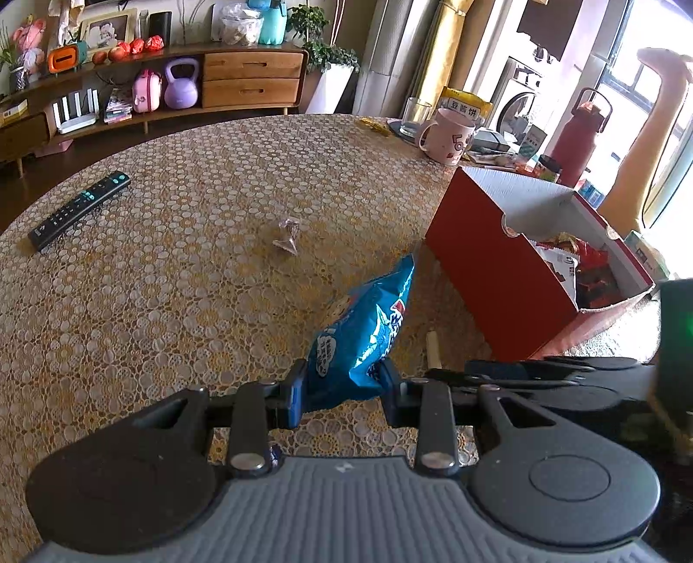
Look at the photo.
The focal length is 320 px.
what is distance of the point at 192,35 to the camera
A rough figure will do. Depth: 48 inches.
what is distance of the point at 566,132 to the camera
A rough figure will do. Depth: 23 inches.
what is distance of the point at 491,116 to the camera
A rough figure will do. Depth: 66 inches.
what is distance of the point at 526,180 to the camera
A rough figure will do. Depth: 15 inches.
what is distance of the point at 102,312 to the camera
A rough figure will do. Depth: 10 inches.
